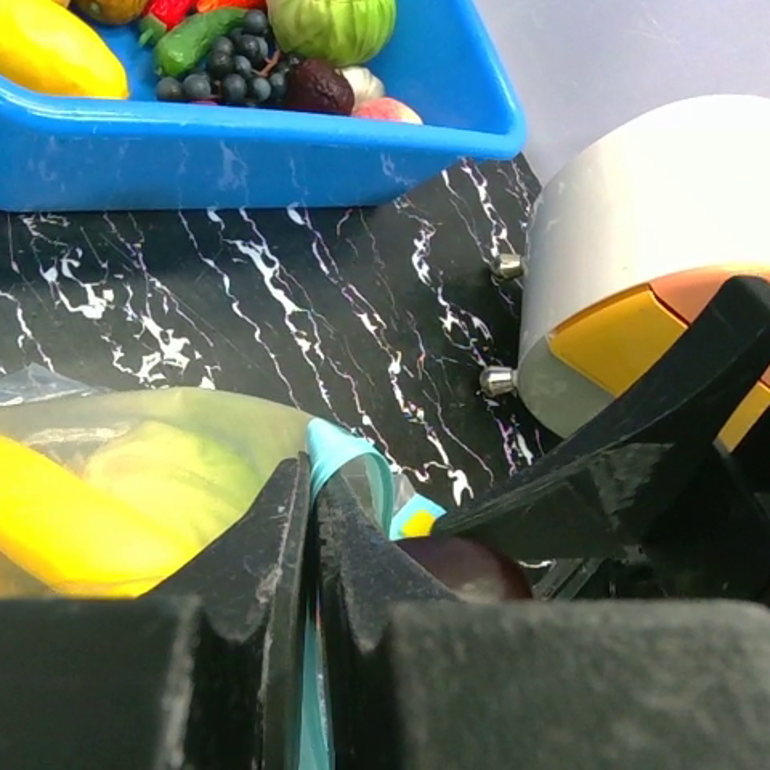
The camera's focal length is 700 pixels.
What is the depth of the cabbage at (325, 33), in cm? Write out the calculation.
True size ≈ 8.9 cm
Opposite edges: (275, 33), (392, 33)
Size in the image = 392 - 275 = 117 px
Depth = focal length * true size / size in the image = 700 * 8.9 / 117 = 53.2 cm
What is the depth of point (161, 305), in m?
0.431
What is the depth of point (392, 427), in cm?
50.4
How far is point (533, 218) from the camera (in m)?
0.583
